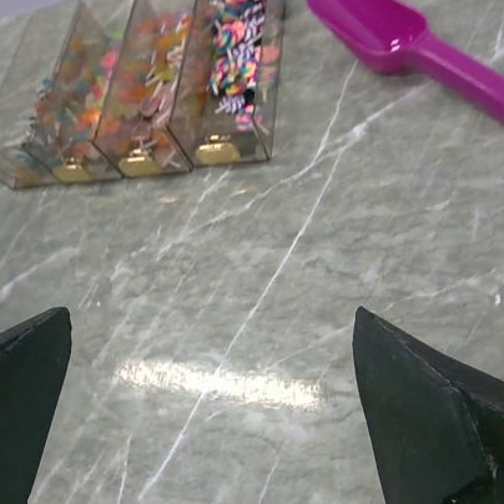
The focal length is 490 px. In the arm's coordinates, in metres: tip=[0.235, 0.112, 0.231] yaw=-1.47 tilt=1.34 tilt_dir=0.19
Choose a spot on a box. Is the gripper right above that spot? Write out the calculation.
Box: at (237, 131)
Spot straight below the gripper: (342, 420)
Error right in the image ~ -0.065 m
Error up in the image ~ 0.252 m
Image right, in the arm's axes = (cos(yaw), sin(yaw)) = (cos(-1.47), sin(-1.47)) = (0.101, -0.995)
Image up, in the arm's axes = (-sin(yaw), cos(yaw)) = (0.995, 0.101)
Move = error right * image right + error up * image up = -0.065 * (0.101, -0.995) + 0.252 * (0.995, 0.101) = (0.244, 0.090) m
Target = tip + move = (0.235, 0.112) + (0.244, 0.090) = (0.479, 0.202) m
Length of the move = sqrt(0.244**2 + 0.090**2) = 0.260 m
Lined up (within 0.02 m)? 0.260 >= 0.02, so no
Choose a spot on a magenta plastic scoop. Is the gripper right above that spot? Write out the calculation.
Magenta plastic scoop: at (384, 31)
Spot straight below the gripper: (342, 420)
Error right in the image ~ 0.074 m
Error up in the image ~ 0.328 m
Image right, in the arm's axes = (cos(yaw), sin(yaw)) = (cos(-1.47), sin(-1.47)) = (0.101, -0.995)
Image up, in the arm's axes = (-sin(yaw), cos(yaw)) = (0.995, 0.101)
Move = error right * image right + error up * image up = 0.074 * (0.101, -0.995) + 0.328 * (0.995, 0.101) = (0.334, -0.041) m
Target = tip + move = (0.235, 0.112) + (0.334, -0.041) = (0.569, 0.071) m
Length of the move = sqrt(0.334**2 + (-0.041)**2) = 0.337 m
Lined up (within 0.02 m)? 0.337 >= 0.02, so no
